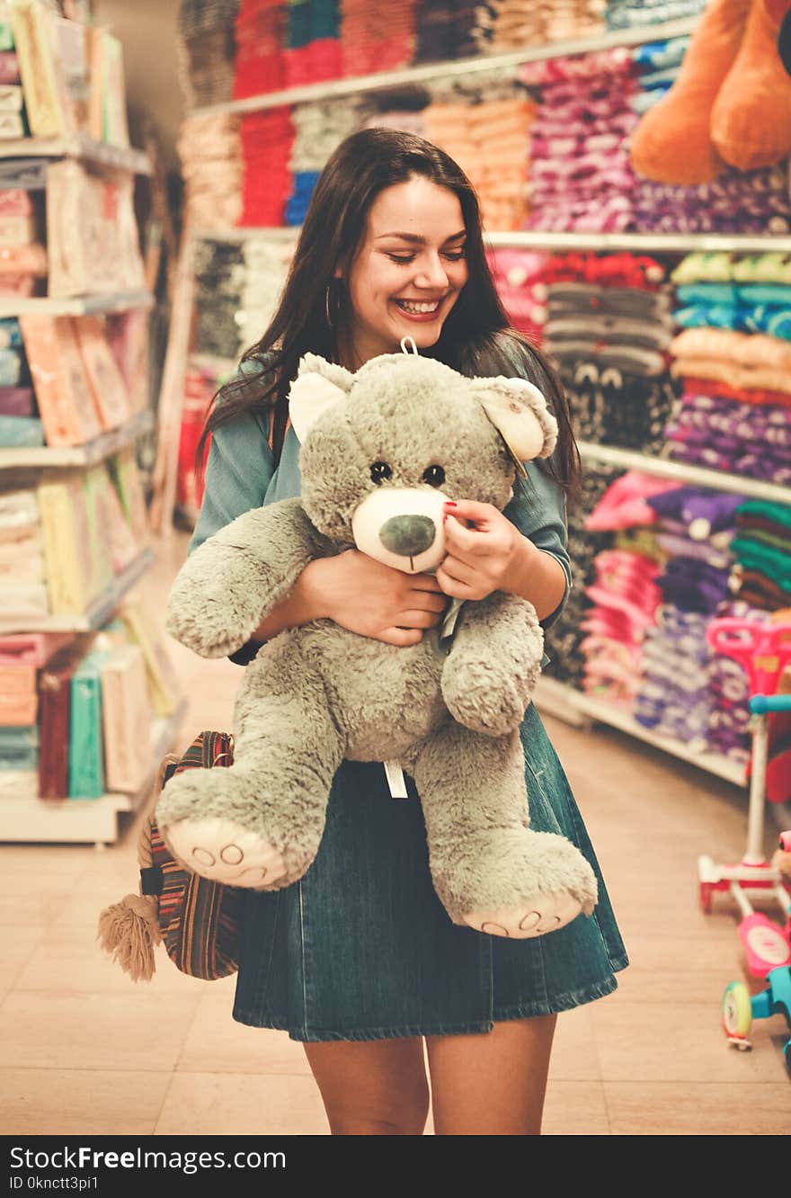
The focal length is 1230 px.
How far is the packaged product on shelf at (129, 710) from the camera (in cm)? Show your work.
Edges: (125, 643), (131, 796)
Physical size: about 37.3 cm
Size in the image = sqrt((131 - 125)^2 + (796 - 643)^2) = 153 px
Distance = focal length * physical size / size in the image = 1230 * 37.3 / 153 = 299.9 cm
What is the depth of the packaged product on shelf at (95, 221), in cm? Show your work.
Edges: (72, 160), (72, 298)
Physical size: about 32.5 cm
Size in the image = 298 - 160 = 138 px
Distance = focal length * physical size / size in the image = 1230 * 32.5 / 138 = 289.7 cm
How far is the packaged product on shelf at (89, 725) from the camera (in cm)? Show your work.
Edges: (89, 652), (88, 799)
Physical size: about 35.4 cm
Size in the image = sqrt((89 - 88)^2 + (799 - 652)^2) = 147 px
Distance = focal length * physical size / size in the image = 1230 * 35.4 / 147 = 296.2 cm
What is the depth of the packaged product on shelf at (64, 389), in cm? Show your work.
Edges: (44, 315), (76, 446)
Physical size: about 30.9 cm
Size in the image = sqrt((76 - 44)^2 + (446 - 315)^2) = 135 px
Distance = focal length * physical size / size in the image = 1230 * 30.9 / 135 = 281.5 cm
